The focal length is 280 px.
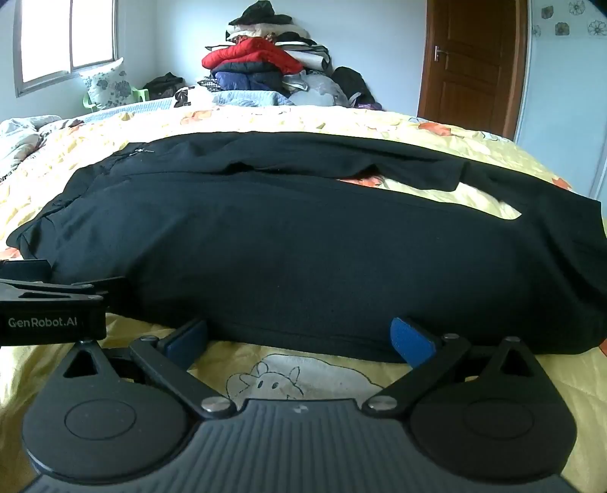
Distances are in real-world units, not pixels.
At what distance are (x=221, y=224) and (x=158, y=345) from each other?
149mm

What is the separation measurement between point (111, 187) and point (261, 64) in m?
1.67

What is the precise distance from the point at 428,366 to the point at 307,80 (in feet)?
7.12

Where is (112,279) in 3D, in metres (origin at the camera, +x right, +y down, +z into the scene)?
(-0.117, 0.014, 0.148)

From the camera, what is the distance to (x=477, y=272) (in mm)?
175

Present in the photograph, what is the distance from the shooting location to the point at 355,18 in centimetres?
169.7

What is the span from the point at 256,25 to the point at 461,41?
163.5 centimetres

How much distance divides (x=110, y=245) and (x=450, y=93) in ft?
8.39

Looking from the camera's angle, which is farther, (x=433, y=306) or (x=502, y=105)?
(x=502, y=105)

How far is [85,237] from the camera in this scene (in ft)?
0.73

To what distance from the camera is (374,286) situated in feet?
0.59

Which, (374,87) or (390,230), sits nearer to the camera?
(390,230)

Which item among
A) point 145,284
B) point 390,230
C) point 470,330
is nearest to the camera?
point 470,330

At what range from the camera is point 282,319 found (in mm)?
163

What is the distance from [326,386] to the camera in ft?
0.43

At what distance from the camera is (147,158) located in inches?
14.10

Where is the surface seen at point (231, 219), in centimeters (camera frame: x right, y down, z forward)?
(-5.9, -3.1, 23.2)

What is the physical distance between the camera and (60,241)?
0.719ft

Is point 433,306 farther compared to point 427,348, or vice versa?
point 433,306

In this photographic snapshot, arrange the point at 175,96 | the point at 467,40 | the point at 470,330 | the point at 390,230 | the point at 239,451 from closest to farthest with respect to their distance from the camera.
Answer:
the point at 239,451, the point at 470,330, the point at 390,230, the point at 175,96, the point at 467,40

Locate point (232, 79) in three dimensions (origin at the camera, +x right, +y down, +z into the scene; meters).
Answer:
(-0.451, -1.150, 1.548)

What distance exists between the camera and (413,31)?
165.4 cm

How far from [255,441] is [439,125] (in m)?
0.74
